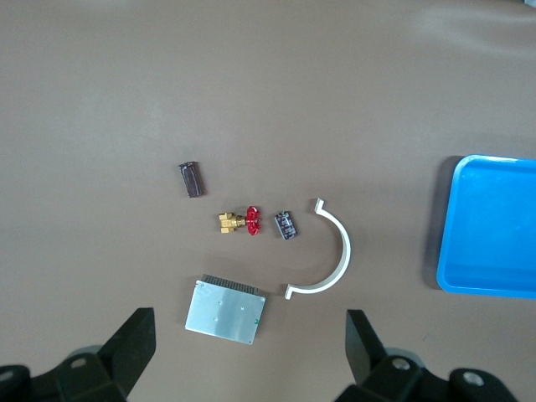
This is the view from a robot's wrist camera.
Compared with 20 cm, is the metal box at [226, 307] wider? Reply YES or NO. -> NO
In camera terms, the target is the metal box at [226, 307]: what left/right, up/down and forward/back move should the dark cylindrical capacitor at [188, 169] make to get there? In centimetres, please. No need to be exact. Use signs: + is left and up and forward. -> -6, -25, +2
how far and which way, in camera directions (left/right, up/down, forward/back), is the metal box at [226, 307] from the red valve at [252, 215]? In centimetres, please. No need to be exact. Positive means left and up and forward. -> +5, -17, +2
